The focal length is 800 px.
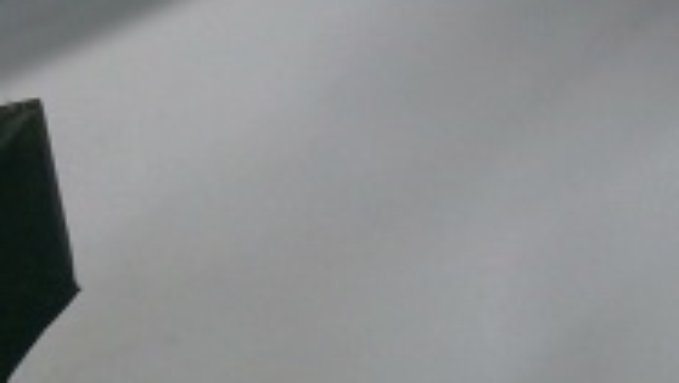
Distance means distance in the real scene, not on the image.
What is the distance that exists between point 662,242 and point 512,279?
37mm

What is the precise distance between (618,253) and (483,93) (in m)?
0.06

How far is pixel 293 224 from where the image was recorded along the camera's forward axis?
0.615ft

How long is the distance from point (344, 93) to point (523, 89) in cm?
4.9

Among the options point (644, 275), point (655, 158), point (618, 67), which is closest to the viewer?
point (644, 275)

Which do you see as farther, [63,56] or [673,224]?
[63,56]

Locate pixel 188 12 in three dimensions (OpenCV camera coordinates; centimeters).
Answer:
(-4.6, -5.5, 24.2)

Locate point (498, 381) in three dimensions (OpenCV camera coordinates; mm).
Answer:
(32, 38, 159)

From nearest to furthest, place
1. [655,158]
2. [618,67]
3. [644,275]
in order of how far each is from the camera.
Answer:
[644,275] < [655,158] < [618,67]

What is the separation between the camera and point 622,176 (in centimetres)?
19.0

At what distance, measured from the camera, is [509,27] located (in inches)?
9.06

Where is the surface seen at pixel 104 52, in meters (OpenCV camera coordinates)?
(-0.068, -0.040, 0.232)

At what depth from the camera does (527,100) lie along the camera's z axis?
0.21 metres

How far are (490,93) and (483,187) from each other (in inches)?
1.34

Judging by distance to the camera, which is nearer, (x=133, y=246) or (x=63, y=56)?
(x=133, y=246)

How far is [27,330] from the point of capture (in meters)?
0.09

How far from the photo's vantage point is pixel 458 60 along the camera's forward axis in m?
0.22

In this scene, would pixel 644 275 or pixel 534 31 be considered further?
pixel 534 31

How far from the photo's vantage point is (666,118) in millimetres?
202

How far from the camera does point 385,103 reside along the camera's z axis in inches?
8.33

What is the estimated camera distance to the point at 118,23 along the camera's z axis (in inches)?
9.51

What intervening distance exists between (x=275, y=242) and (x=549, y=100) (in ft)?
0.27

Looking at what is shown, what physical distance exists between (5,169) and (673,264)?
0.14 m
